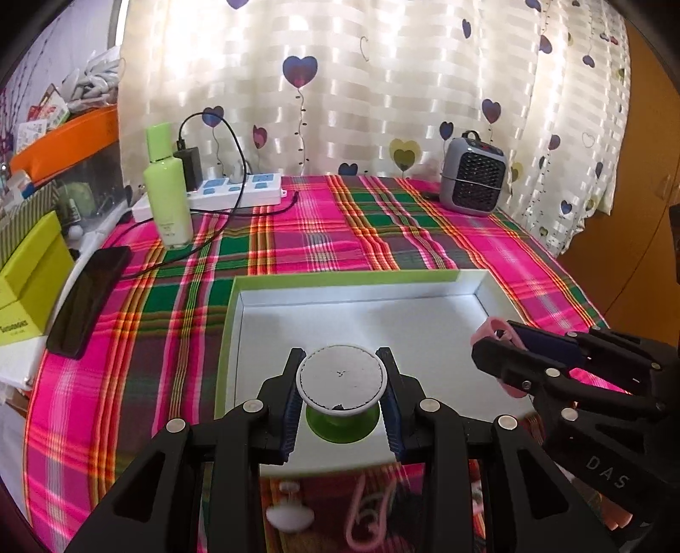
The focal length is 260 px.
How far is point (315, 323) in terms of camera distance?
0.21 m

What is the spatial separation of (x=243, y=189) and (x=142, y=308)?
222mm

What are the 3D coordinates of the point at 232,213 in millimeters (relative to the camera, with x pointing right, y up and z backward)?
(-142, 100, -316)

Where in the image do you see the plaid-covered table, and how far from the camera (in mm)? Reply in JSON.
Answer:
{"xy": [332, 229], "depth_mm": 325}

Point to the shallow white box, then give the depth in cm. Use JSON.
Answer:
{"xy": [480, 293], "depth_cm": 24.6}

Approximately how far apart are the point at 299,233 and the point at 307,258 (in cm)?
5.2

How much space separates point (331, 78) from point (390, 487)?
0.54m

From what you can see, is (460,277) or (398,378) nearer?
(398,378)

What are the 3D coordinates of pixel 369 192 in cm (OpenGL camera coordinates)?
(5.1, 16.4, -42.4)

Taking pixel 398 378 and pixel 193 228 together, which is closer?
pixel 398 378

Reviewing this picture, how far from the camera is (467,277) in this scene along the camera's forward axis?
0.786 feet

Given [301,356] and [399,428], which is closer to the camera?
[399,428]

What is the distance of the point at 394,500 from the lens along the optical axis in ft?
0.36

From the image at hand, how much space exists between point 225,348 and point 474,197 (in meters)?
0.42

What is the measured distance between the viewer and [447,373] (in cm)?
18.9

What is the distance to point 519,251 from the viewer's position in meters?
0.35

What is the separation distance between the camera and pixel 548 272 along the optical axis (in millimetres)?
316

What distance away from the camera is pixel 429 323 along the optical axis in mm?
224

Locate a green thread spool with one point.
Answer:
(342, 420)

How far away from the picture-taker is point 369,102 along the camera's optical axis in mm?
411
